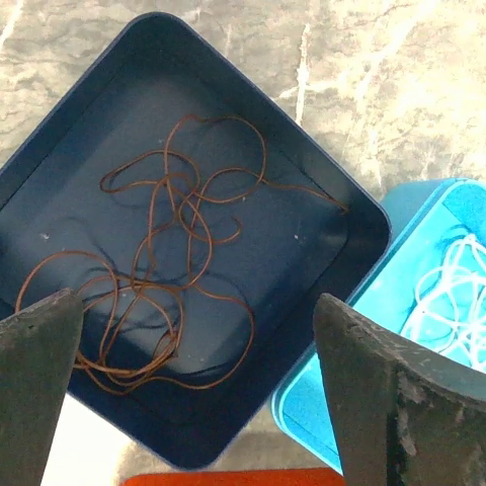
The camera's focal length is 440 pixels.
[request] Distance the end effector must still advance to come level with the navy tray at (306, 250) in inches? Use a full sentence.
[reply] Looking down the gripper's axis, the fingertips are behind the navy tray by 4 in.
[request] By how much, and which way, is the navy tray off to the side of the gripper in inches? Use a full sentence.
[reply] The left-right offset of the navy tray with respect to the end effector is 3 in to the right.
